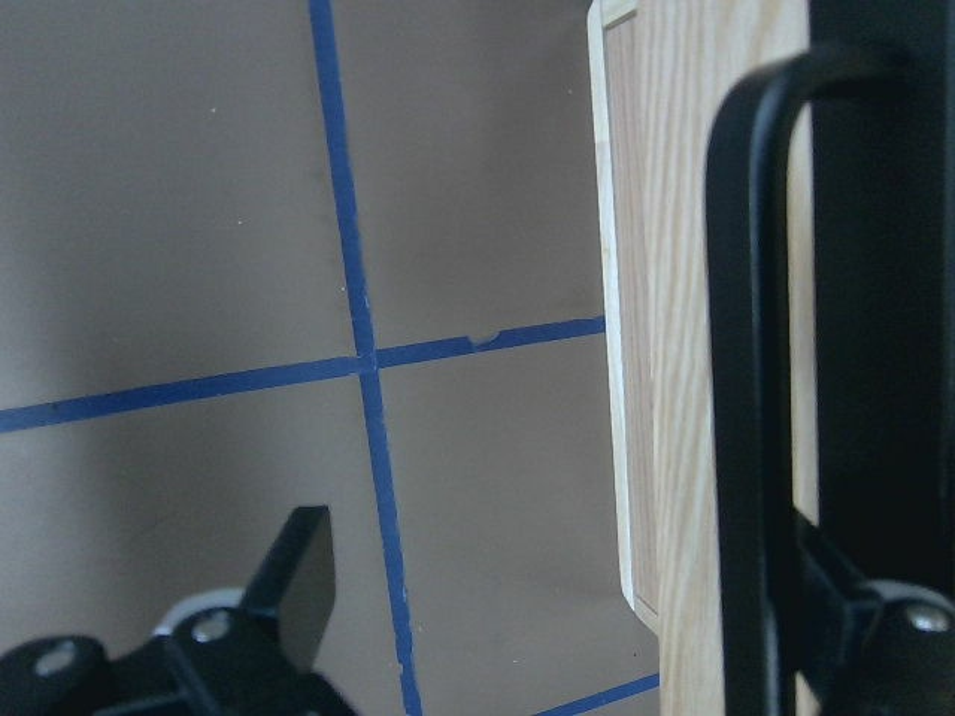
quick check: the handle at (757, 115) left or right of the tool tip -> I'd say right.
